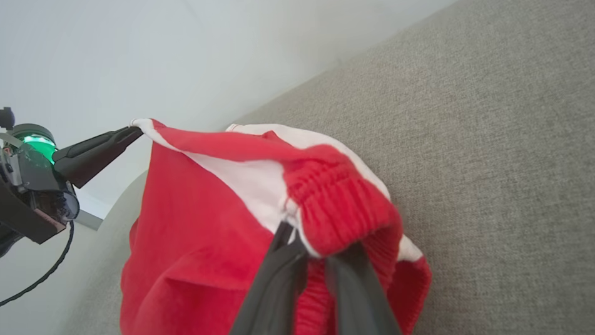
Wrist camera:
Depth of the spot at pixel (92,59) from the viewer in millimeters? Tell me briefly.
Maybe 572 millimeters.

Is the spot at pixel (81,109) nearer than 1600 millimeters to the camera or not? Answer yes or no.
Yes.

Taking depth into account, what's the distance between the spot at pixel (81,109) and the spot at pixel (142,20) in millimeters? Tell me briefly.
325 millimeters

Estimate depth: the spot at pixel (284,14). Give it in millimeters. Tell me briefly.
Looks like 449 millimeters.

I'm checking: the spot at pixel (161,1) further than 930 millimeters from the camera? Answer yes or no.
No.

Range to the spot at pixel (142,20) in millimeters? Answer in a sentence.
I'd say 491 millimeters.

Is the spot at pixel (266,50) nearer to the point the photo was taken from than the spot at pixel (66,84)? Answer yes or no.
Yes.

